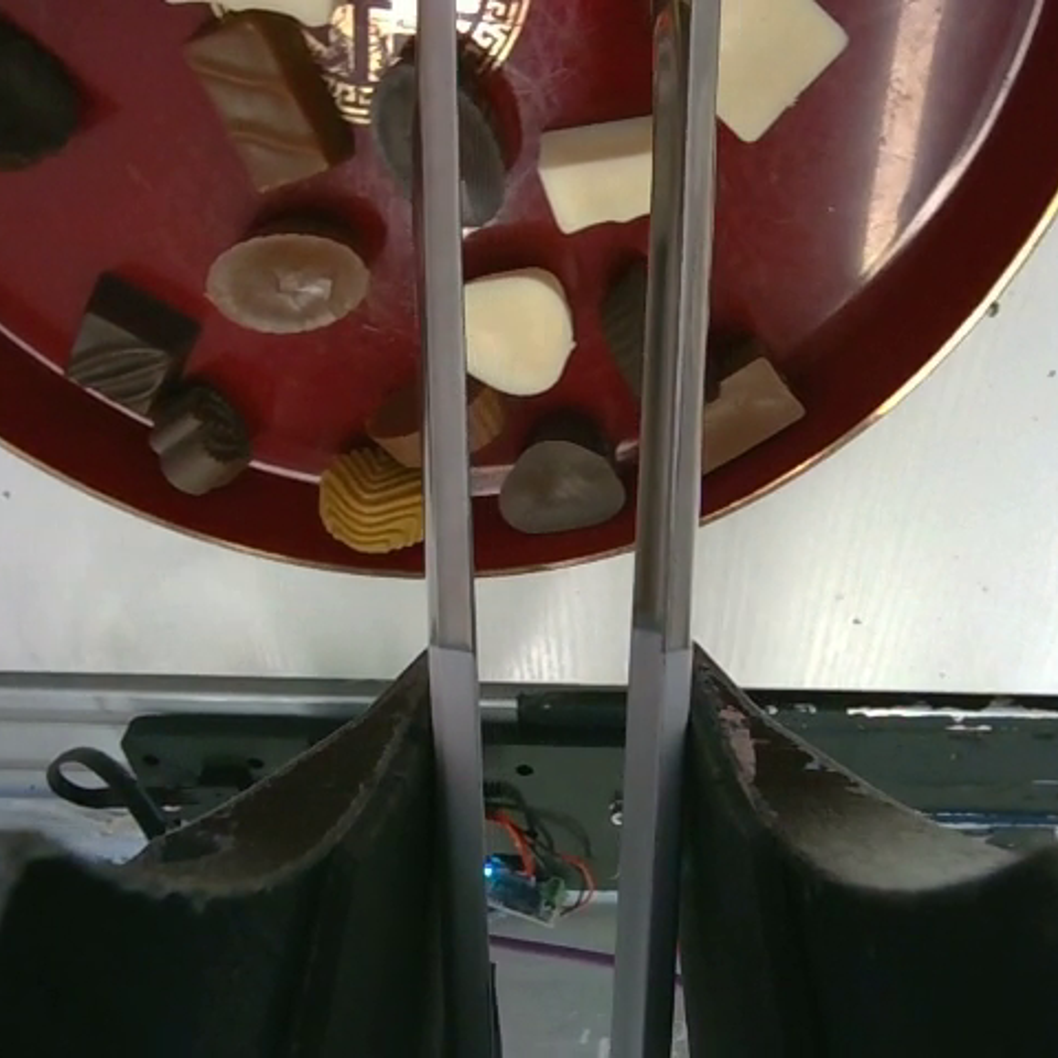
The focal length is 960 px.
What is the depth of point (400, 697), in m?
0.113
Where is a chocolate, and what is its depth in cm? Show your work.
Pixel: (247, 56)
Edge pixels: (223, 120), (318, 72)
Apparent span = √((318 - 223)² + (120 - 72)²) = 106 px
Real span ≈ 2.2 cm
Depth = focal length · real span / apparent span = 960 · 2.2 / 106 = 19.9 cm
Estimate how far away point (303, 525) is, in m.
0.267
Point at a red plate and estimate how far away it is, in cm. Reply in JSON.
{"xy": [895, 188], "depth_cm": 21.8}
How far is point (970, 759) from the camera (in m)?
0.346
